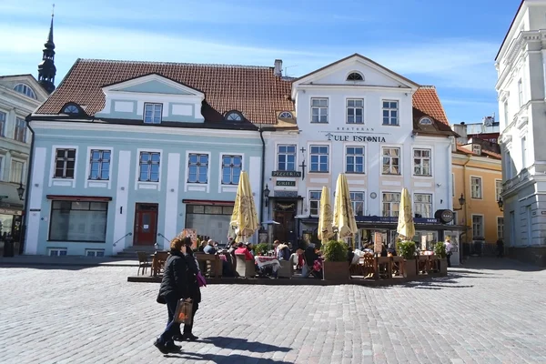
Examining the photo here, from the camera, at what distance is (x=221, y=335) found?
8.19 metres

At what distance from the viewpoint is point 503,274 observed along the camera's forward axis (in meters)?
22.3

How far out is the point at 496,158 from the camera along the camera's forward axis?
41375mm

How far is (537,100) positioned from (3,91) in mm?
34603

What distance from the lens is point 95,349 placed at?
700 cm

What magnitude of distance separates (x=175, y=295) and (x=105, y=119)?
82.7ft

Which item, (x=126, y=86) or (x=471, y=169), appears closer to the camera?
(x=126, y=86)

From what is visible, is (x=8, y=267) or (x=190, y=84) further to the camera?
(x=190, y=84)

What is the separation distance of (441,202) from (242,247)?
17.3m

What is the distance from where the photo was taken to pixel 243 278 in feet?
53.5

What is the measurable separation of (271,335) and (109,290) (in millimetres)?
6756

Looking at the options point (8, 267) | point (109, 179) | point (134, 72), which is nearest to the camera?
point (8, 267)

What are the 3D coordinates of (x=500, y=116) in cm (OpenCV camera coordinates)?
(1509, -437, 3562)

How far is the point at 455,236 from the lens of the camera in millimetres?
28062

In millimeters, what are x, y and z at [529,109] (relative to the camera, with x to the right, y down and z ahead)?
(13398, -3784, 28156)

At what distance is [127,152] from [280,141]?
28.5 ft

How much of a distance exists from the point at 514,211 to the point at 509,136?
4616 millimetres

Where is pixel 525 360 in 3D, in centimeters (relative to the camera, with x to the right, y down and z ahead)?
(318, 225, 679)

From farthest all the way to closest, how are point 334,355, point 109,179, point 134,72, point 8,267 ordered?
point 134,72, point 109,179, point 8,267, point 334,355

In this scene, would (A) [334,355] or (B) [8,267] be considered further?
(B) [8,267]

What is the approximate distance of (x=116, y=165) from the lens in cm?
3019

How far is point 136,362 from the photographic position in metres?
6.43

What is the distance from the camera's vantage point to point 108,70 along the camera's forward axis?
35688mm
